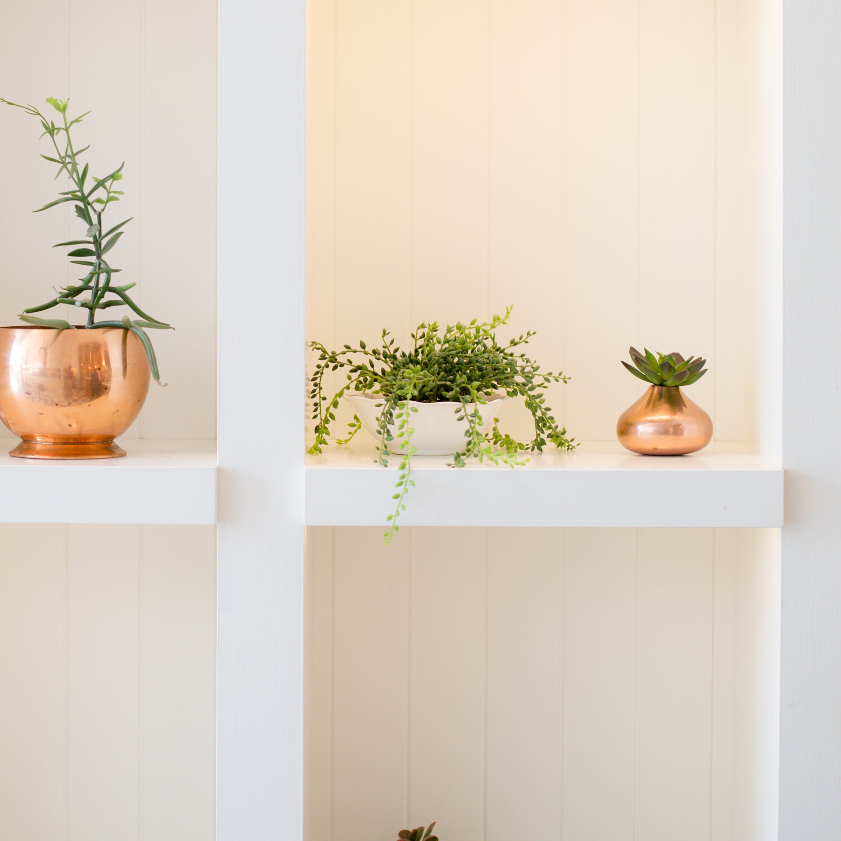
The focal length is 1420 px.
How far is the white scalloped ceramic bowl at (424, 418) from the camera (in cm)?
163.7
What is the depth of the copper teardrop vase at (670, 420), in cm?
167.6
